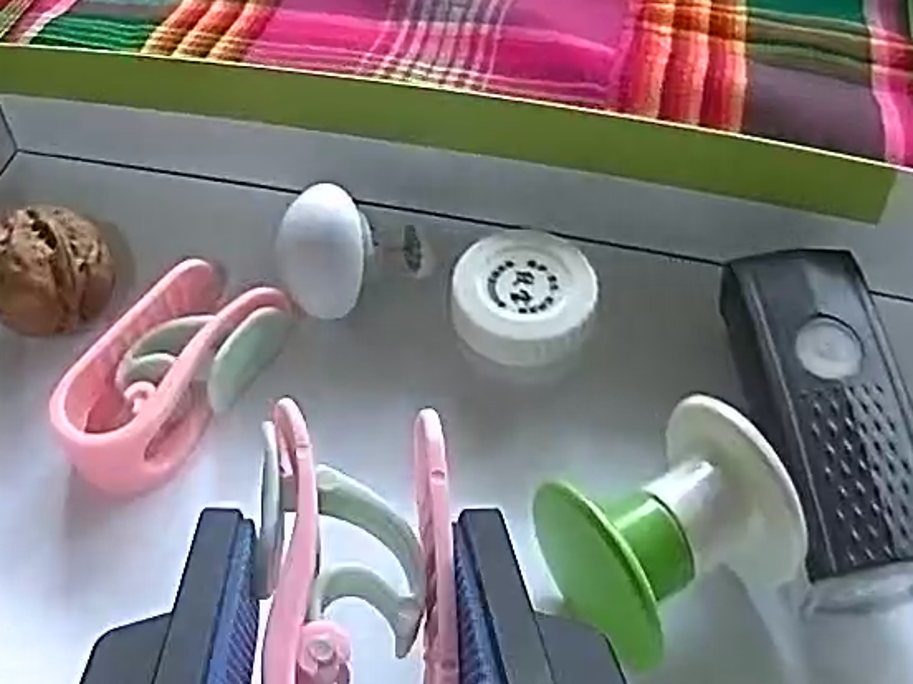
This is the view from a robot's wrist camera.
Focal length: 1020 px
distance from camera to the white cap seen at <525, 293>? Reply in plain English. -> The camera is 180 millimeters from the white cap seen at <525, 293>.
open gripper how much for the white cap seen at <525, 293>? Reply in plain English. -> It measures about 26 millimeters.
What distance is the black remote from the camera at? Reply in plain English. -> Estimated at 161 millimeters.
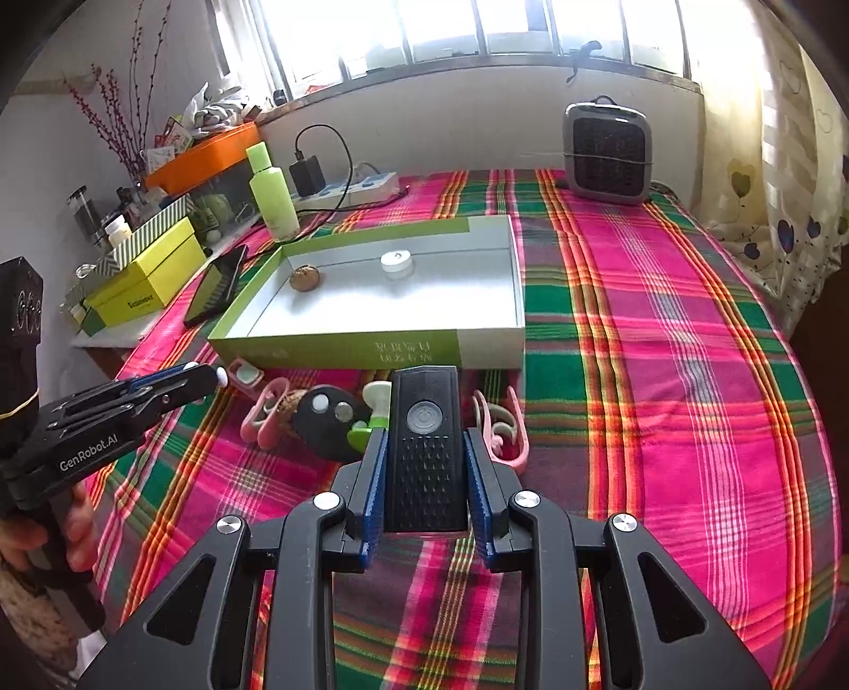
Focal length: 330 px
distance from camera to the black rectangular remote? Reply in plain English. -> The camera is 105 millimeters from the black rectangular remote.
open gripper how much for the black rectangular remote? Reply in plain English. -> It measures about 26 millimeters.
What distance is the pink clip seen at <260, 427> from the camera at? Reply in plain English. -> Estimated at 186 millimeters.
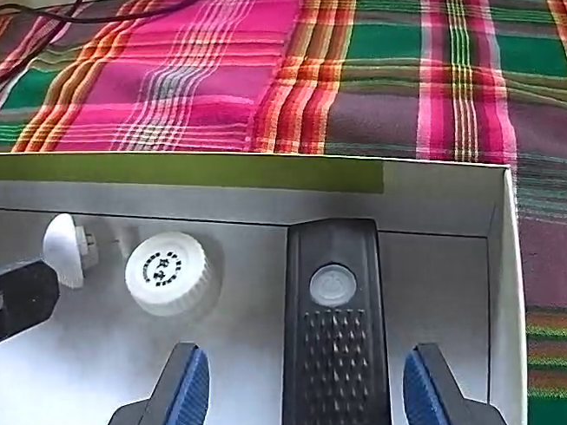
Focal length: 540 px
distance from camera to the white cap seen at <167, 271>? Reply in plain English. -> The camera is 159 millimeters from the white cap seen at <167, 271>.
